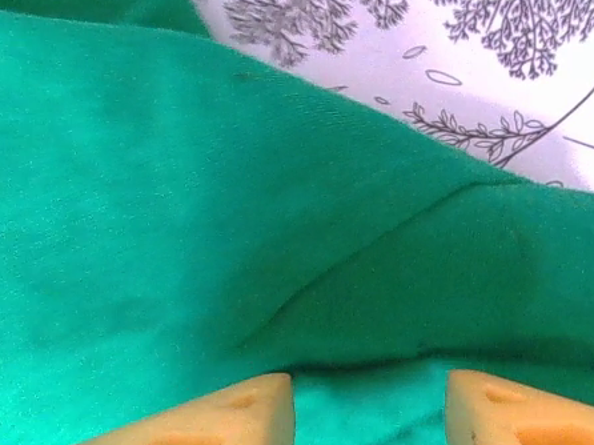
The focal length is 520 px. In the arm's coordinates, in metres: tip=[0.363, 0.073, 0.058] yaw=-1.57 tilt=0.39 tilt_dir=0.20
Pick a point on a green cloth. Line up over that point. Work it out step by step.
Green cloth: pixel (175, 221)
Where the gripper would land: (376, 352)
Error right in the picture ≈ -0.039 m
Error up in the picture ≈ 0.031 m
Picture right, in the arm's axes = (cos(yaw), sin(yaw)) = (cos(-1.57), sin(-1.57)) = (0.001, -1.000)
Picture up, in the arm's axes = (-sin(yaw), cos(yaw)) = (1.000, 0.001)
Move = error right × picture right + error up × picture up = -0.039 × (0.001, -1.000) + 0.031 × (1.000, 0.001) = (0.031, 0.039) m
New position = tip + move = (0.363, 0.073) + (0.031, 0.039) = (0.394, 0.112) m
Length of the move = √(0.031² + 0.039²) = 0.050 m
Lined up before moving (within 0.02 m)? 0.050 ≥ 0.02, so no
